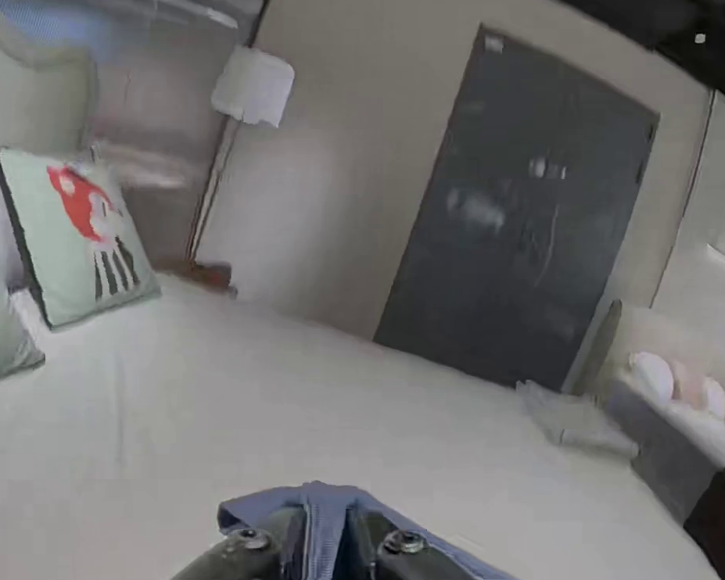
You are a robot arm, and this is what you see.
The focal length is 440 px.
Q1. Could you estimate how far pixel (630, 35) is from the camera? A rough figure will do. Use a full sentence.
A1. Pixel (630, 35) has a depth from the camera of 2.5 m.

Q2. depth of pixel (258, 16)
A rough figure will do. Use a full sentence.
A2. The camera sees pixel (258, 16) at a depth of 2.6 m.

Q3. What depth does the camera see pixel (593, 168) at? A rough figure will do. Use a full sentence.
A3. As far as I can tell, pixel (593, 168) is 2.8 m from the camera.

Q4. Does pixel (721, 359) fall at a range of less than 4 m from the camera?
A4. yes

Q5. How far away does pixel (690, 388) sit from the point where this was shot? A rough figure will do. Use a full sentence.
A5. From the lens, pixel (690, 388) is about 2.4 m away.

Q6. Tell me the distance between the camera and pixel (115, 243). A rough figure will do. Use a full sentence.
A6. From where the picture was taken, pixel (115, 243) is about 1.0 m away.

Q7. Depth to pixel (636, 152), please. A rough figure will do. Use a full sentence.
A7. Pixel (636, 152) lies at roughly 2.7 m from the camera.

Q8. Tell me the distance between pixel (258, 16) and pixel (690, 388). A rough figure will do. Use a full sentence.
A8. The 3D distance between pixel (258, 16) and pixel (690, 388) comes to 3.8 m.

